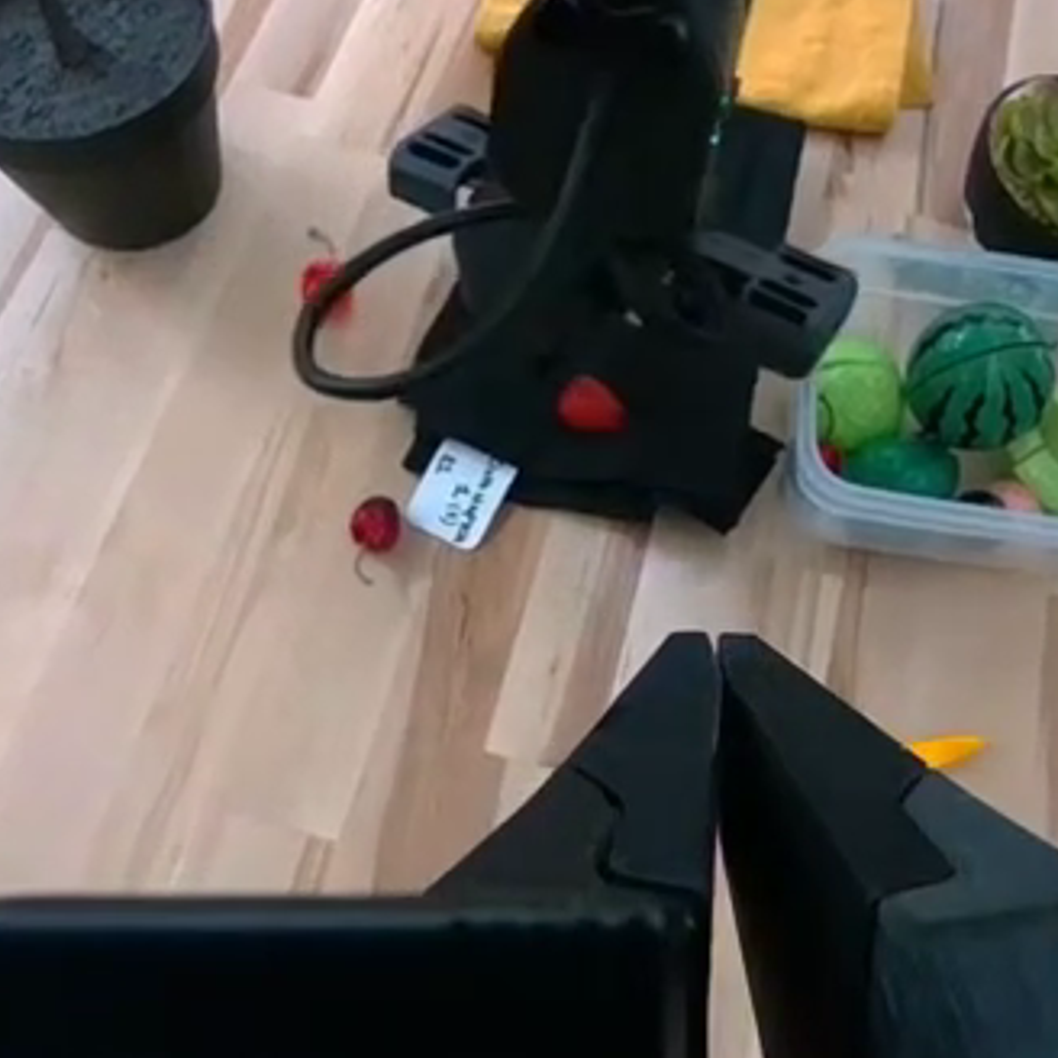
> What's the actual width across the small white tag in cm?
3.4 centimeters
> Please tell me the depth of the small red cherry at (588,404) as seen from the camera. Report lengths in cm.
46.9 centimeters
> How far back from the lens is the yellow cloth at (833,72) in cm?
56.5 centimeters
